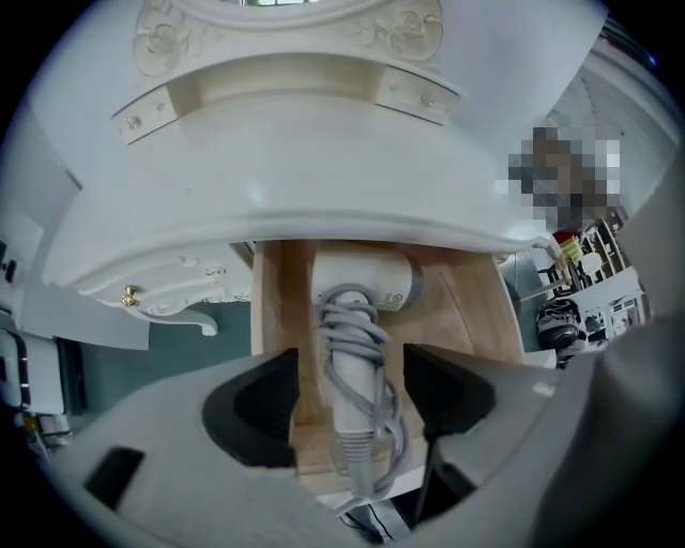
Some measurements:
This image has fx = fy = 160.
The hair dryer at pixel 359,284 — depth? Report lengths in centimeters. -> 15.1
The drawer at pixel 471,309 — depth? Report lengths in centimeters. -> 23.5
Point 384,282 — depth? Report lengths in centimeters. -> 15.6
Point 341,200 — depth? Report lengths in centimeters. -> 11.2
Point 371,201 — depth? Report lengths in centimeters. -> 11.6
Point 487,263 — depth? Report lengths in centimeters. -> 21.0
